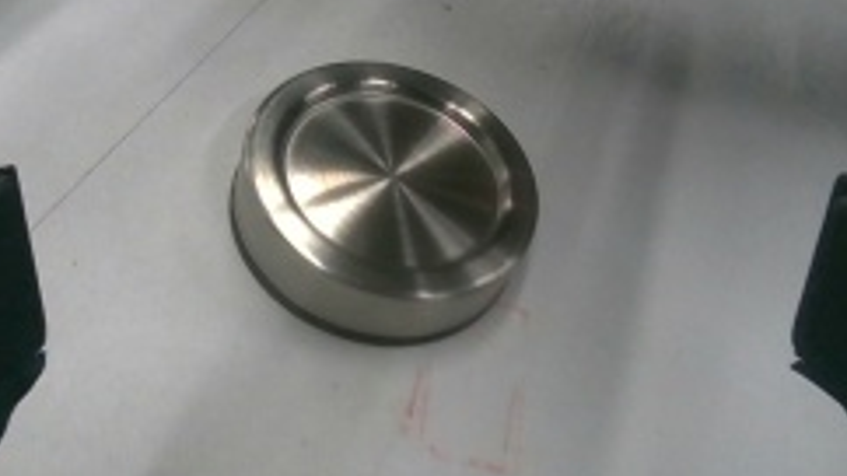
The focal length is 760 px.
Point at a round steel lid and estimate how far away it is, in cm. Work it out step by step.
Location: (383, 187)
Endpoints: (250, 137), (513, 269)
Size in the image = sqrt((513 - 250)^2 + (269 - 137)^2) = 294 px
True size ≈ 6.7 cm
Distance = focal length * true size / size in the image = 760 * 6.7 / 294 = 17.3 cm
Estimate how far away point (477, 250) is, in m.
0.174
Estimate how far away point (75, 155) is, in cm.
18.2
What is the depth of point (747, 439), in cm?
18.4
